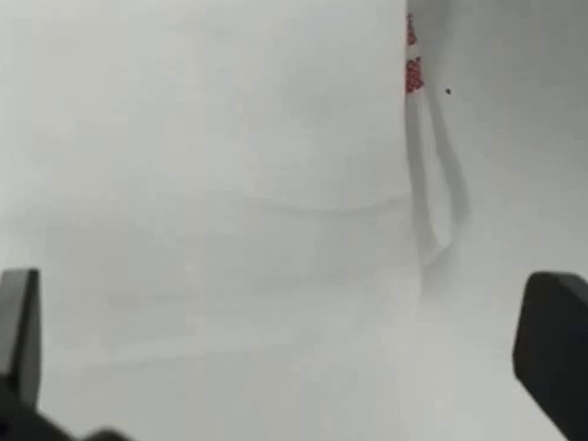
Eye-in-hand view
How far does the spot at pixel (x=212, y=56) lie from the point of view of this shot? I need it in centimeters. It's about 26.4 centimeters away.
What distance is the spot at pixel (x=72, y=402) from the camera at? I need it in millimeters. Roughly 309 millimeters from the viewpoint.
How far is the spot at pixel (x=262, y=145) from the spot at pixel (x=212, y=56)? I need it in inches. Roughly 1.2 inches in a straight line.
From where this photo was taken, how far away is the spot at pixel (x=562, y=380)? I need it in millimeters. I'd estimate 160 millimeters.
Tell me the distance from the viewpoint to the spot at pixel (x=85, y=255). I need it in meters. 0.274 meters, roughly.
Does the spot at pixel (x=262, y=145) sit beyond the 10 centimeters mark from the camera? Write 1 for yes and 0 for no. 1
